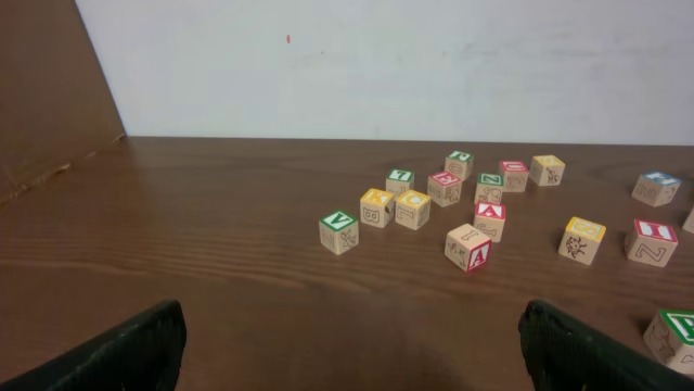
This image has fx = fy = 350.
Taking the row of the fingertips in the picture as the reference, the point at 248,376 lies below it.
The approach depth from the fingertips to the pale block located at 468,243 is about 20.2 centimeters.
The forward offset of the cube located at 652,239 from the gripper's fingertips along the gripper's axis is 20.2 centimeters.
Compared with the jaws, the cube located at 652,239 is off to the right.
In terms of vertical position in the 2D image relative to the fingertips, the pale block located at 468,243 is further up.
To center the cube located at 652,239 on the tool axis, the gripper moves 28.0 centimeters to the right and 10.5 centimeters down.
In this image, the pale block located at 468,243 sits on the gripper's right.
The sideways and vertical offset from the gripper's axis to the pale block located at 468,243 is 11.1 centimeters to the right and 11.0 centimeters down.
